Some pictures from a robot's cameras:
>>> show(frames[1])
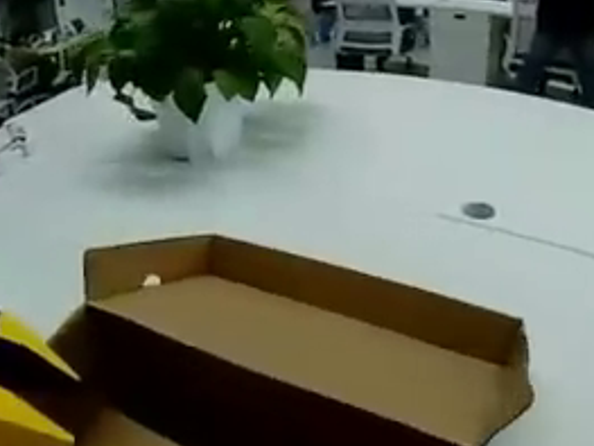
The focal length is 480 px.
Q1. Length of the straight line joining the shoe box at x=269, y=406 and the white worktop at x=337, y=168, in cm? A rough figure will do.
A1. 46

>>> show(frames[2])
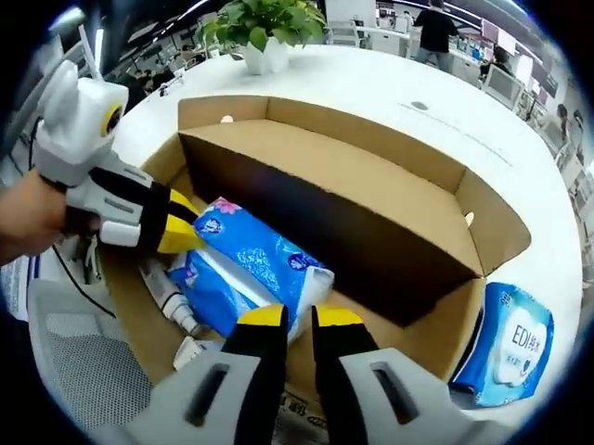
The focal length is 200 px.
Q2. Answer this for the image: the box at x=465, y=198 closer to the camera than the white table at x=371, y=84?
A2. Yes.

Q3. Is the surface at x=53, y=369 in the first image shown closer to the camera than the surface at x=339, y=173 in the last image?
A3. No.

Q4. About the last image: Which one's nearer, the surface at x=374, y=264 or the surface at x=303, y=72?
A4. surface at x=374, y=264

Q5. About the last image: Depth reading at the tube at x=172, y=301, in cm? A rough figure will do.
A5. 14

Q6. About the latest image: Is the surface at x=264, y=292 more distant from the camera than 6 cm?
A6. Yes.

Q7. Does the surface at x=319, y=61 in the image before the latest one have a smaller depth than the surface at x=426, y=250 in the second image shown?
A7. No.

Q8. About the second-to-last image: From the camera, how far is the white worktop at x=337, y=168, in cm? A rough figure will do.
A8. 68

